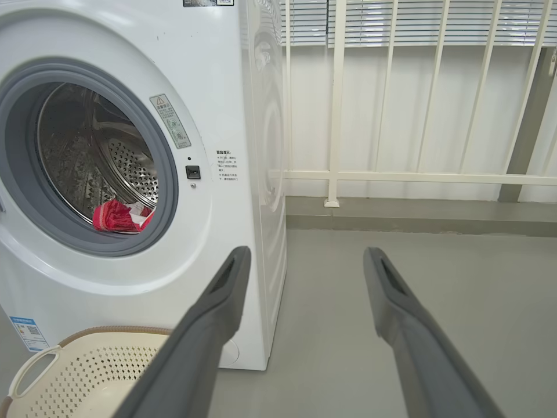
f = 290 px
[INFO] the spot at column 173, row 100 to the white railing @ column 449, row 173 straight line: 133 centimetres
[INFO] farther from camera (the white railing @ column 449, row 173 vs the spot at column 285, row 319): the white railing @ column 449, row 173
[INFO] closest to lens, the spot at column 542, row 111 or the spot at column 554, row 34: the spot at column 554, row 34
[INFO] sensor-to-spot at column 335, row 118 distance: 130 centimetres
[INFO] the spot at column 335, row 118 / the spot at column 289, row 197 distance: 50 centimetres
